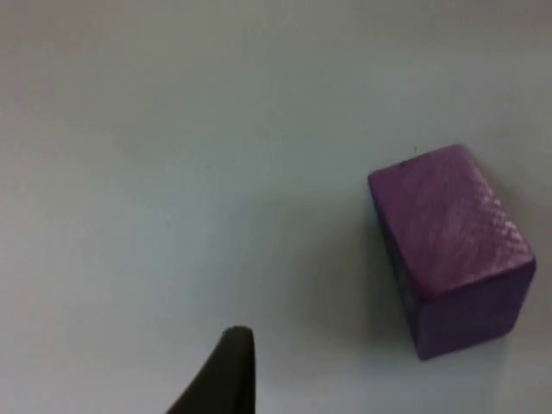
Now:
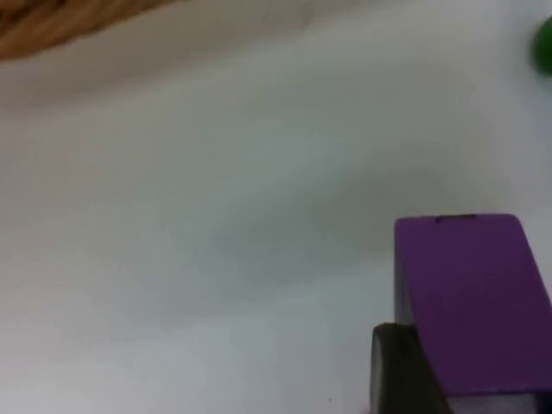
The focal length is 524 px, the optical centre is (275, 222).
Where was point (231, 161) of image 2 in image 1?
[380, 29]
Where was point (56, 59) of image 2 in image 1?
out of view
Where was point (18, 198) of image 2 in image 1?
out of view
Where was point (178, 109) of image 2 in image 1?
out of view
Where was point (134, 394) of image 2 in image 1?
out of view
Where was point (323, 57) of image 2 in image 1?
out of view
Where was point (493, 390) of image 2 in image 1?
moved
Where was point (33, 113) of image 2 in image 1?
out of view
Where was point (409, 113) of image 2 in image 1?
out of view
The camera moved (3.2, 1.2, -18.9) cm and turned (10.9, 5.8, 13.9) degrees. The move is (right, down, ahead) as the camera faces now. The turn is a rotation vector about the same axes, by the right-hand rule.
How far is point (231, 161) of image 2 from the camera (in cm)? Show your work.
Same point in image 1: (380, 29)
Lens distortion: small
Without the rotation = (380, 29) rotated by (-10.9, -5.8, -13.9) degrees = (288, 125)
Disparity in x = 288 − 231 = 57 px
Pixels from centre = 288 − 275 = 13 px
Depth = (focal length × move right − pixels from centre × move ahead) / disparity = (524 × 3.2 − 13 × (-18.9)) / 57 = (1676.8 − (-245.7)) / 57 = 1922.5 / 57 = 33.7 cm
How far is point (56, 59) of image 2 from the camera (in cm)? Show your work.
Same point in image 1: out of view, so can't triangulate
Depth by eye ≈ 32.8 cm
